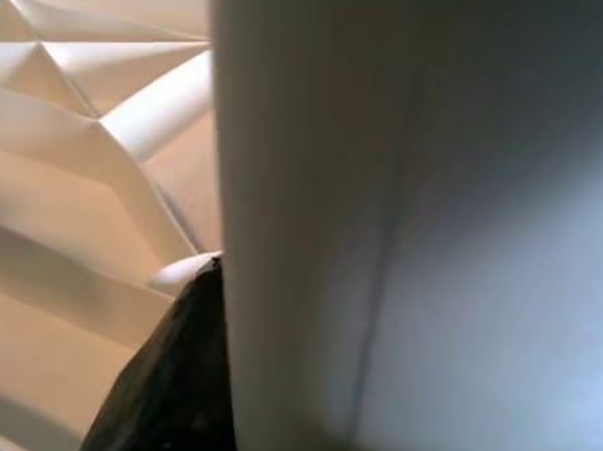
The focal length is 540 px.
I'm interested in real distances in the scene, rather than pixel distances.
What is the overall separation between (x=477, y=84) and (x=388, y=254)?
1.8cm

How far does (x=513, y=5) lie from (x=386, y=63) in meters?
0.011

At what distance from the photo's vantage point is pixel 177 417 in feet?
0.197

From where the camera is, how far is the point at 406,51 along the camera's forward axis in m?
0.045

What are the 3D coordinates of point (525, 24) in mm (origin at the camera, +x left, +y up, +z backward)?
(-18, 17, -43)

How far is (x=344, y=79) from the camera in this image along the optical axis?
4.8cm

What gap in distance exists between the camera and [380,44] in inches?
1.80

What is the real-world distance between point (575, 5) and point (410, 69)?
1.4cm

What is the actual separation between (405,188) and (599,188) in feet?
0.060

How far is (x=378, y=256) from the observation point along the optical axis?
5.3 centimetres

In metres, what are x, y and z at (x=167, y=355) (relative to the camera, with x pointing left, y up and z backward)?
(0.016, -0.015, -0.065)

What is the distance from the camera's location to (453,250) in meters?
0.052

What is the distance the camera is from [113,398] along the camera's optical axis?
2.59 inches

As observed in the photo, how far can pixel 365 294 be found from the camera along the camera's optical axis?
55mm

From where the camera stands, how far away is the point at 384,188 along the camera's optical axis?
5.0 cm

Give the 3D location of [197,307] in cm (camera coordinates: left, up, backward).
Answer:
(1.3, -1.1, -7.1)
